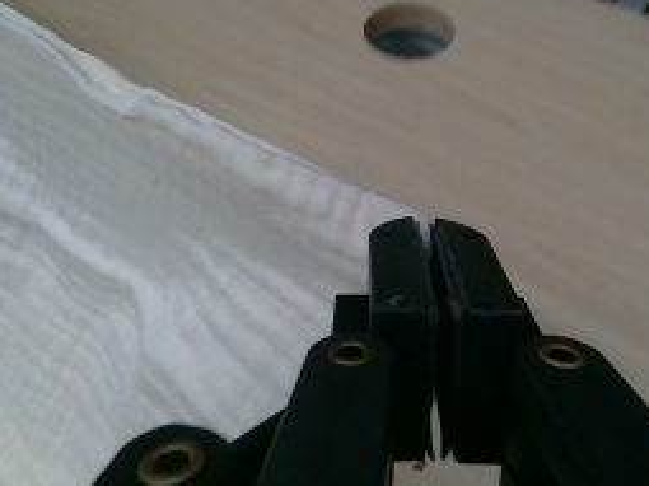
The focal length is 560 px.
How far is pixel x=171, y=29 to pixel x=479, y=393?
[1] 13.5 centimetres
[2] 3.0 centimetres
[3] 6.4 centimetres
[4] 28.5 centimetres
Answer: 4
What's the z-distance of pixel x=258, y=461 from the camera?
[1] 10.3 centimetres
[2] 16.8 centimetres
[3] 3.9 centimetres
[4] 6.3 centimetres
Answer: 4
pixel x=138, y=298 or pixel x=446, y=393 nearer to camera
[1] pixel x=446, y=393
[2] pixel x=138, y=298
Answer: 1
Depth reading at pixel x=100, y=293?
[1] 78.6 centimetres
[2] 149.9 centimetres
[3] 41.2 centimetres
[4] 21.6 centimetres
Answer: 4
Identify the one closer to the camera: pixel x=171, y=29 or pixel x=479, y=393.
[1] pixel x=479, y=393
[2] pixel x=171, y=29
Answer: 1
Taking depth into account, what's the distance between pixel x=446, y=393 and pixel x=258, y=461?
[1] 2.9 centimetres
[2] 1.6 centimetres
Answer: 1
